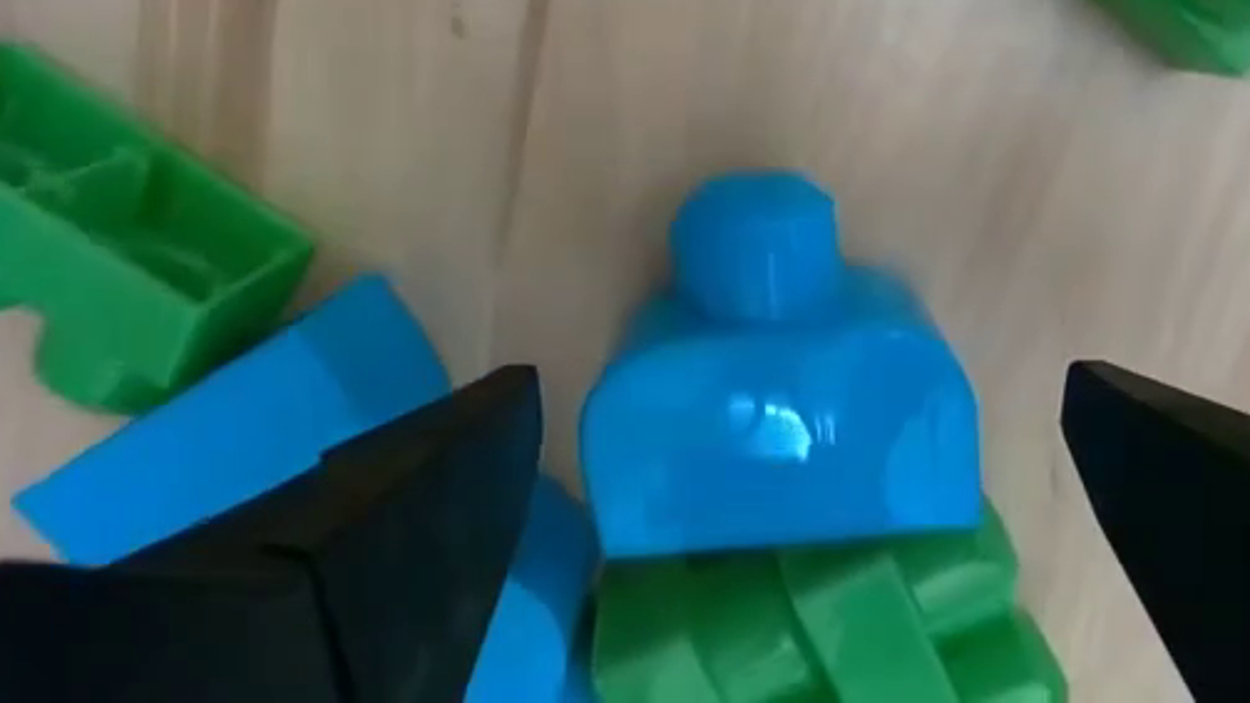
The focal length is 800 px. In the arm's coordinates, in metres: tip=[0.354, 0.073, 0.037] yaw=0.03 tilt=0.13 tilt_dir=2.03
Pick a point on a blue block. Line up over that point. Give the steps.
Blue block: pixel (776, 393)
Spot straight below the gripper: (810, 394)
Gap right in the image ≈ -0.004 m
Gap up in the image ≈ 0.001 m
Image right, in the arm's axes = (cos(yaw), sin(yaw)) = (cos(0.03), sin(0.03)) = (1.000, 0.030)
Image up, in the arm's axes = (-sin(yaw), cos(yaw)) = (-0.030, 1.000)
Move = gap right · image right + gap up · image up = -0.004 · (1.000, 0.030) + 0.001 · (-0.030, 1.000) = (-0.004, 0.001) m
Target = tip + move = (0.354, 0.073) + (-0.004, 0.001) = (0.350, 0.074) m
Distance to move = √((-0.004)² + 0.001²) = 0.004 m
Already lined up (within 0.02 m)? 0.004 < 0.02, so yes
